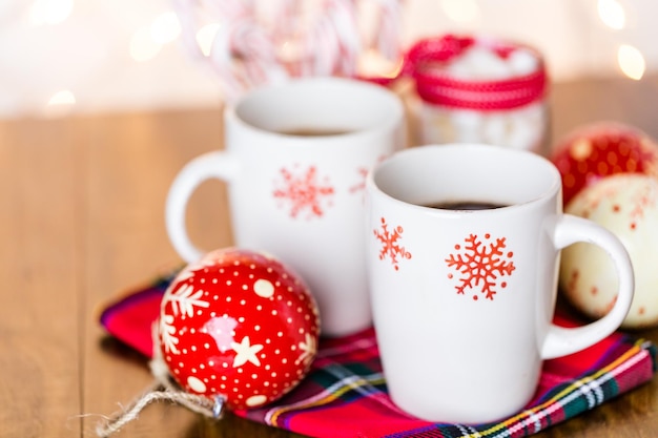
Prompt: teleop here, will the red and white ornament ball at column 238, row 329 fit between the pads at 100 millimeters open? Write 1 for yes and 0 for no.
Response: 1

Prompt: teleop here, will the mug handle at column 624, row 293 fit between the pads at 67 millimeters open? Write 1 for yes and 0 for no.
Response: 1

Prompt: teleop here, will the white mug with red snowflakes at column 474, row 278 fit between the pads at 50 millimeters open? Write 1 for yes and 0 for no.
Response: 0

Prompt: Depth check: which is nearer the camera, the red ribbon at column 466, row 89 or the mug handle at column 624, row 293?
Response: the mug handle

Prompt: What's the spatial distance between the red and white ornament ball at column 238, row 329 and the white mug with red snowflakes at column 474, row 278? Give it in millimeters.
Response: 103 millimeters

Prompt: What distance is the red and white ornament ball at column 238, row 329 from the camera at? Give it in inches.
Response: 24.8 inches

